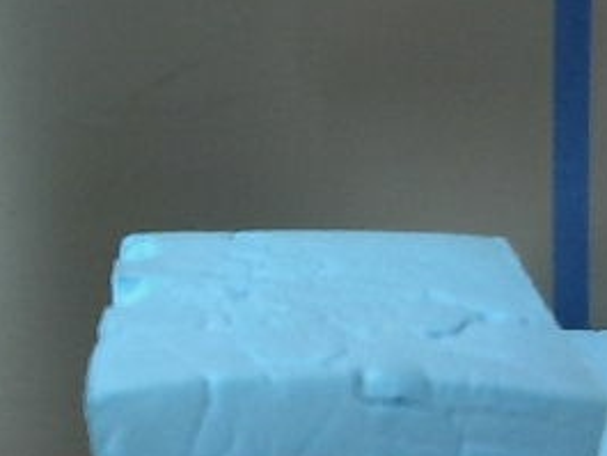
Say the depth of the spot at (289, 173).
Approximately 11.5 in

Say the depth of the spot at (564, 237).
Approximately 11.9 in

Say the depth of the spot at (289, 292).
Approximately 5.6 in

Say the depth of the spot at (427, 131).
Approximately 11.5 in

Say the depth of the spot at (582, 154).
Approximately 11.7 in

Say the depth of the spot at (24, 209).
Approximately 11.4 in

